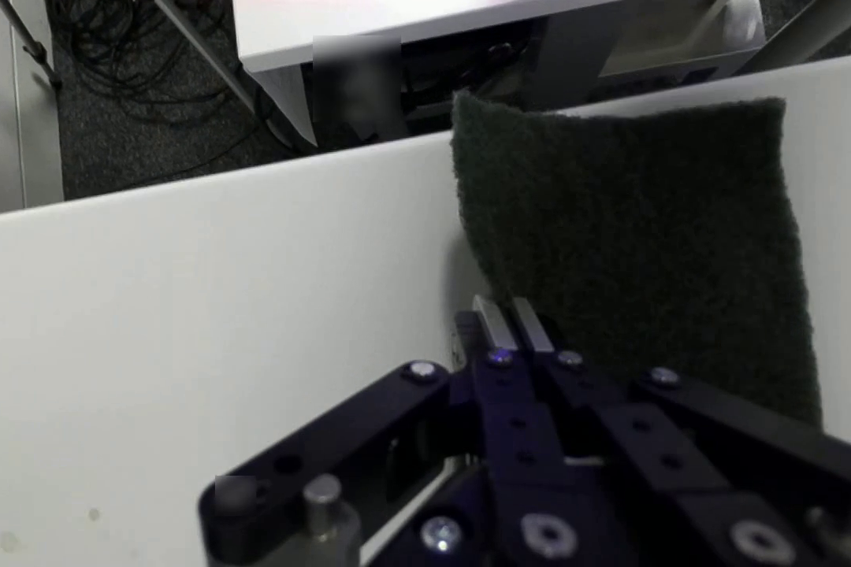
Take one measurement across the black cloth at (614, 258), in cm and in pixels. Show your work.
Actual span ~ 10.5 cm
Opposite edges: (475, 256), (802, 262)
Span in pixels = sqrt((802 - 475)**2 + (262 - 256)**2) = 327 px
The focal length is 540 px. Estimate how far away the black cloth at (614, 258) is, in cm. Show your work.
Distance = focal length * actual span / span in pixels = 540 * 10.5 / 327 = 17.3 cm
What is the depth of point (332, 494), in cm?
8.5
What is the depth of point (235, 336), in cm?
21.0
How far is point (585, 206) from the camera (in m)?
0.176
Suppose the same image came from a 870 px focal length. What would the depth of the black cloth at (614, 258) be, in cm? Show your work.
Distance = focal length * actual span / span in pixels = 870 * 10.5 / 327 = 27.9 cm
